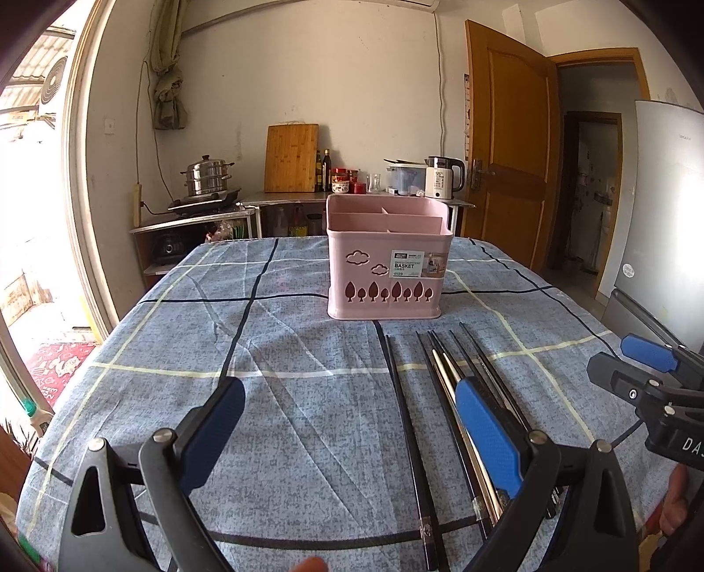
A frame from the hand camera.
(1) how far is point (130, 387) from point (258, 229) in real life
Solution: 44.4 inches
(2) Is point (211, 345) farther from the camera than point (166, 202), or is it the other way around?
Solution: point (166, 202)
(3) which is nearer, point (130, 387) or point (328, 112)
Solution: point (130, 387)
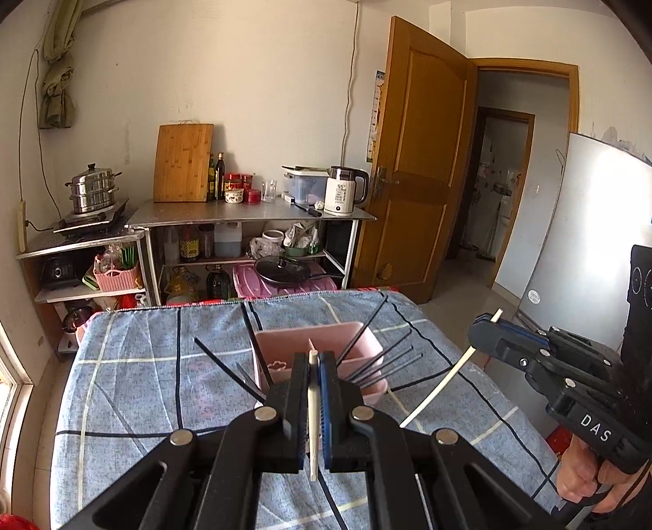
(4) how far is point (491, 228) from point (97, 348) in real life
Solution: 170.6 inches
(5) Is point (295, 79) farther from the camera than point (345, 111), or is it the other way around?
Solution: point (345, 111)
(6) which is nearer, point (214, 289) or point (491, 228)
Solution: point (214, 289)
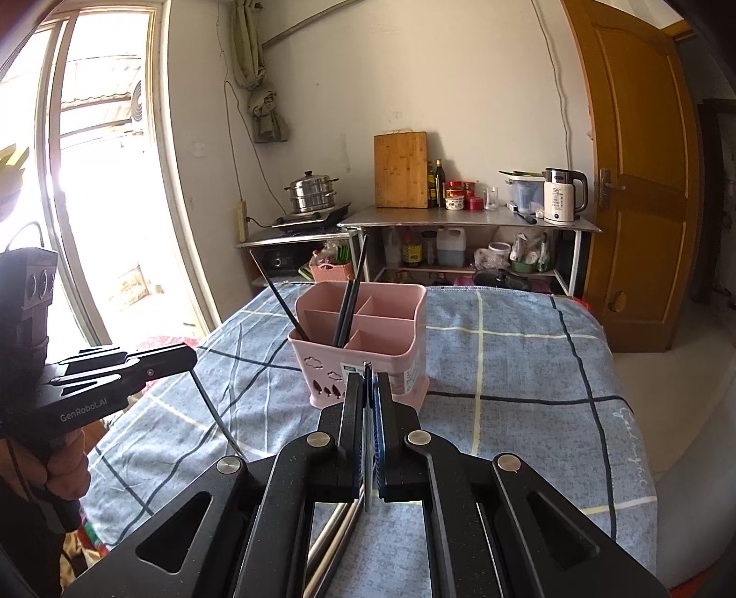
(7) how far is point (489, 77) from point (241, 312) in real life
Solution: 64.1 inches
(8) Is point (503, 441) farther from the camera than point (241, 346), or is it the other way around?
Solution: point (241, 346)
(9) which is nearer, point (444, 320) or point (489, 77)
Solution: point (444, 320)
